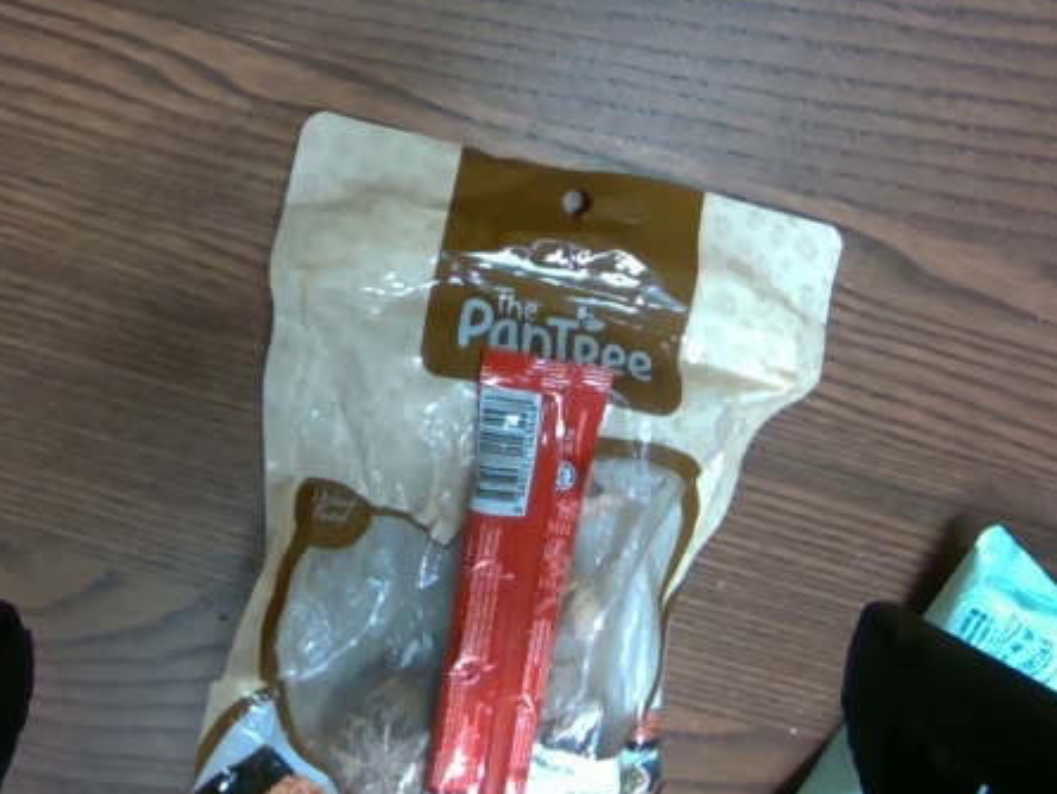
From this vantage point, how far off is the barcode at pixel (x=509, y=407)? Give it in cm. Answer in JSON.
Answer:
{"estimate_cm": 19.7}
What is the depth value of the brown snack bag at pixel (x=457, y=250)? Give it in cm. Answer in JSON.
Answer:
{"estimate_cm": 20.2}
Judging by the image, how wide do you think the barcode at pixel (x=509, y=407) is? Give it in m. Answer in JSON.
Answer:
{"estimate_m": 0.015}
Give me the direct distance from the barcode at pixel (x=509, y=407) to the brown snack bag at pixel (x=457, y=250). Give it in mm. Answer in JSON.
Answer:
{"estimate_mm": 43}
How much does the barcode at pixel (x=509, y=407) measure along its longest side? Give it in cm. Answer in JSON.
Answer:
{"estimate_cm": 3.3}
